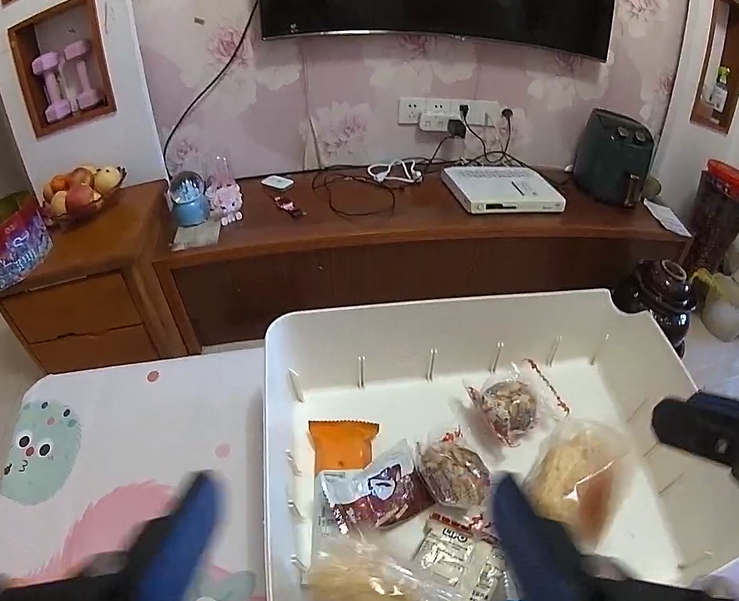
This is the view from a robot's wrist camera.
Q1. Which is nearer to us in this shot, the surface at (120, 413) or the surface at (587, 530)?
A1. The surface at (587, 530).

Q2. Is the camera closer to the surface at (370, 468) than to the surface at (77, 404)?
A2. Yep.

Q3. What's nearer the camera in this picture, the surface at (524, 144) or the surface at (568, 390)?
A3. The surface at (568, 390).

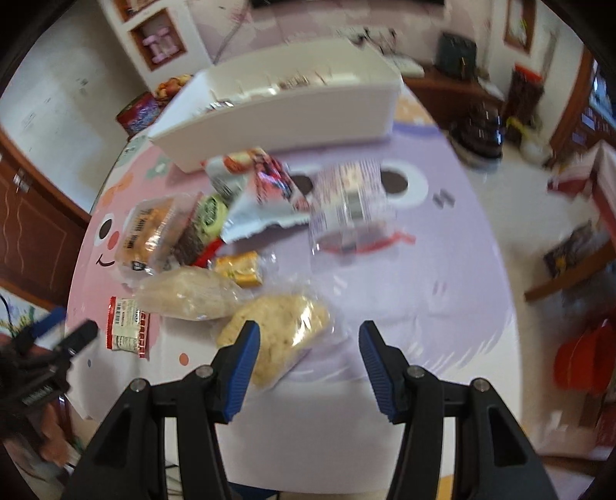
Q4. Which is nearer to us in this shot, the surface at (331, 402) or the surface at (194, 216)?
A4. The surface at (331, 402).

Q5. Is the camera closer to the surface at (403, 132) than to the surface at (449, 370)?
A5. Nope.

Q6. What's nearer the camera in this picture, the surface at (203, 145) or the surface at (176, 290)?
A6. The surface at (176, 290).

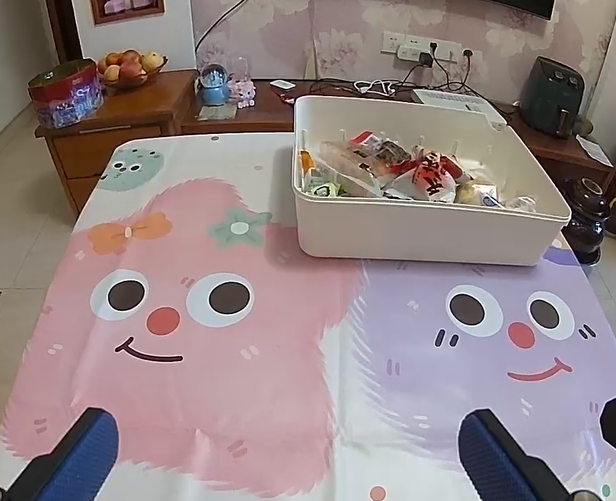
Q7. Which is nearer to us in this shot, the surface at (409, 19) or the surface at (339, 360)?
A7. The surface at (339, 360).

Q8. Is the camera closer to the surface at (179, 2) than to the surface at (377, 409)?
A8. Nope.

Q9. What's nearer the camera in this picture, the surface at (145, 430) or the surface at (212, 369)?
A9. The surface at (145, 430).

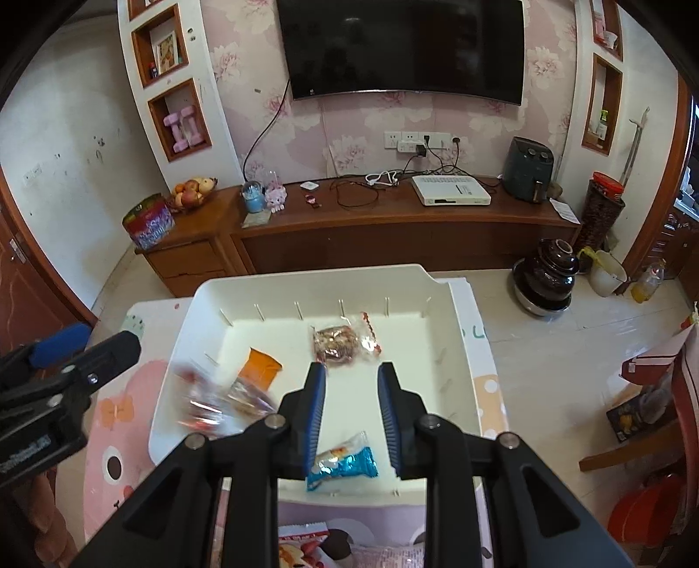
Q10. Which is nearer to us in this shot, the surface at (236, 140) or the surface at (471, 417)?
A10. The surface at (471, 417).

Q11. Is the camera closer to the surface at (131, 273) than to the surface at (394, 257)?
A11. Nope.

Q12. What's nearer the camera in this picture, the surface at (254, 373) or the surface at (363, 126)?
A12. The surface at (254, 373).

